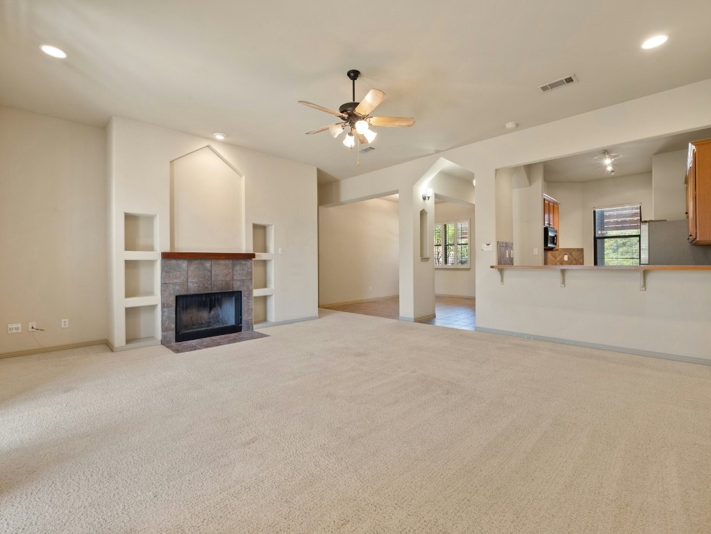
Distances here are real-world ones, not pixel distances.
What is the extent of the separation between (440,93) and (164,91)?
306 cm

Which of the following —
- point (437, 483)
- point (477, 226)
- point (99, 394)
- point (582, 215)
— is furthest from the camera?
point (582, 215)

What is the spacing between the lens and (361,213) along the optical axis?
9468 mm

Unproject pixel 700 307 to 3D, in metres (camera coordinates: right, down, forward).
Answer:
(3.69, 0.43, 3.53)

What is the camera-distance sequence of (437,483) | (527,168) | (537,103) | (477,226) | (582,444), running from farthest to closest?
(527,168) → (477,226) → (537,103) → (582,444) → (437,483)

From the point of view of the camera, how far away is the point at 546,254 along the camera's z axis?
6.77 meters

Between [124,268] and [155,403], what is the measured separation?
2.63 meters

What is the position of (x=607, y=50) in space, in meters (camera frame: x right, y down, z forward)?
(2.24, -1.93, 2.95)

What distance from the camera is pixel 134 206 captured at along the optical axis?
4.47 metres

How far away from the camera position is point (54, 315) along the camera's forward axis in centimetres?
439

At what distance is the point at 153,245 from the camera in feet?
15.7

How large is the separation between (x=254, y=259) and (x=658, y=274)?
5.66 metres

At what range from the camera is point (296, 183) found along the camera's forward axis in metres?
6.38

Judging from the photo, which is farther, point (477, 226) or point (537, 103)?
point (477, 226)

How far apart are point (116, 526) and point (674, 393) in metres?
3.88

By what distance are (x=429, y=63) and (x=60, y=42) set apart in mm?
3253

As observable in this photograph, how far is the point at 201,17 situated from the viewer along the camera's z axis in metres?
2.56

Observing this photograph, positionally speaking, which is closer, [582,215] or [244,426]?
[244,426]

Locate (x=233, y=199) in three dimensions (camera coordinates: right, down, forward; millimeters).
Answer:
(-2048, -1137, 5582)

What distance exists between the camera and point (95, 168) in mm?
4717

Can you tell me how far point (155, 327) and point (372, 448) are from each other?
13.6 ft

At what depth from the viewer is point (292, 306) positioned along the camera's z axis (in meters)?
6.26

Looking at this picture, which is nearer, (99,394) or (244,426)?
(244,426)
